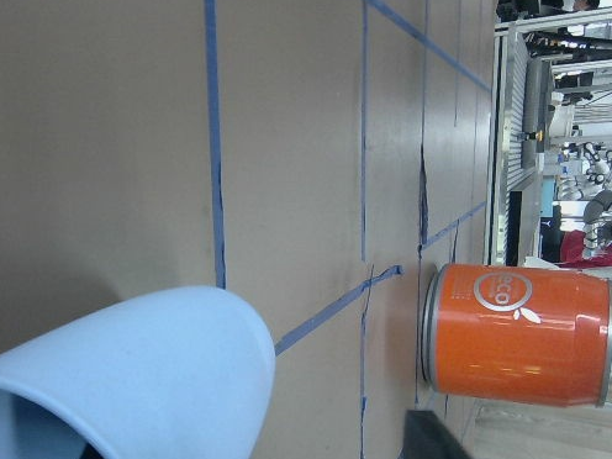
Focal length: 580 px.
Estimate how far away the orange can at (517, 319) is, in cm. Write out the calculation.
Physical span ≈ 16.7 cm
Opposite edges: (513, 400), (520, 268)
Span in the image = √((520 - 513)² + (400 - 268)²) = 132 px
Depth = focal length · physical span / span in the image = 580 · 16.7 / 132 = 73.4 cm
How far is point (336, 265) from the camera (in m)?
0.442
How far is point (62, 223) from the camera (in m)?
0.197
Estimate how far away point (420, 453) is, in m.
0.146
